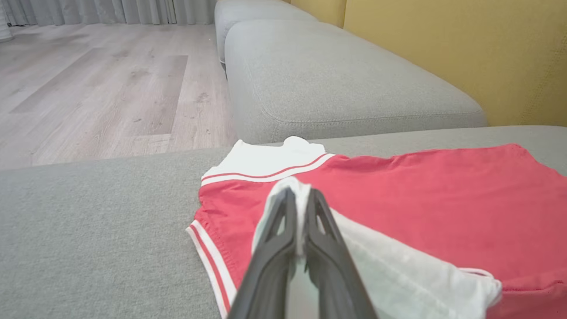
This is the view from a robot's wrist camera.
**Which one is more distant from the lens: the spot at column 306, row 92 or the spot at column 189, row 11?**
the spot at column 189, row 11

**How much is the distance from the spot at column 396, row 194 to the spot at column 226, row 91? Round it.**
56 in

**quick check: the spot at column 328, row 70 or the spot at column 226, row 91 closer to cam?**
the spot at column 328, row 70

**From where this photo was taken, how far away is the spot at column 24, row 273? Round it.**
8 in

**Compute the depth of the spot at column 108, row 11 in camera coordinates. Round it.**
121 in

